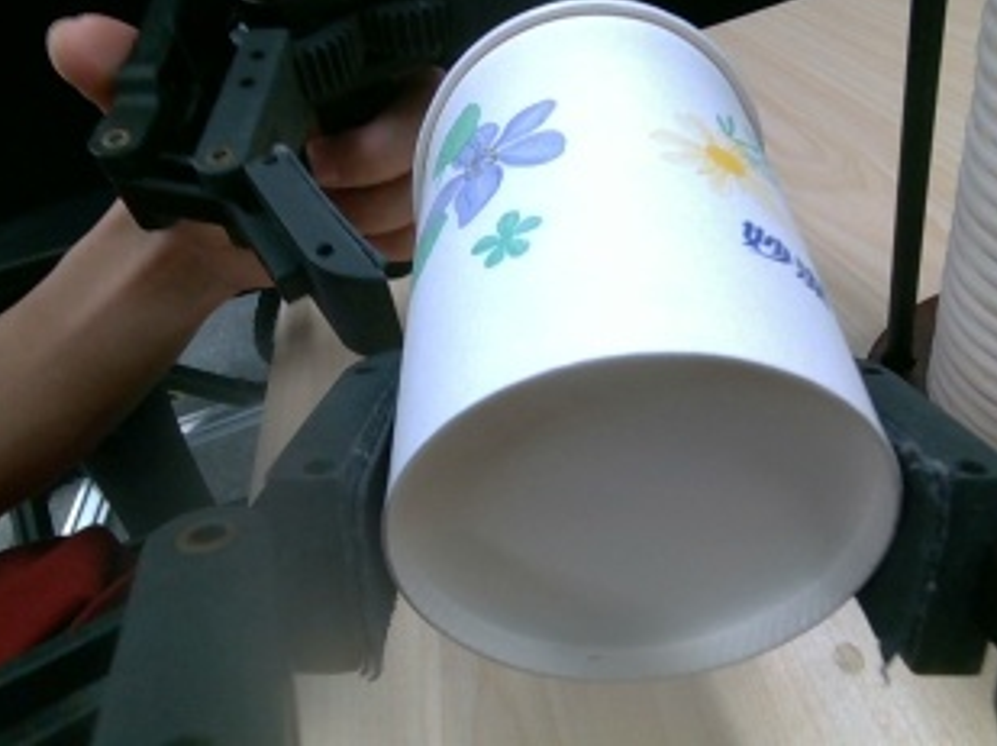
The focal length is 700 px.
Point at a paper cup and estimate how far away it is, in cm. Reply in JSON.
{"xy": [646, 495], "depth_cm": 6.5}
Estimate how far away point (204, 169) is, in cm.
12.8
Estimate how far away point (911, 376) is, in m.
0.190
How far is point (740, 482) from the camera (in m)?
0.065
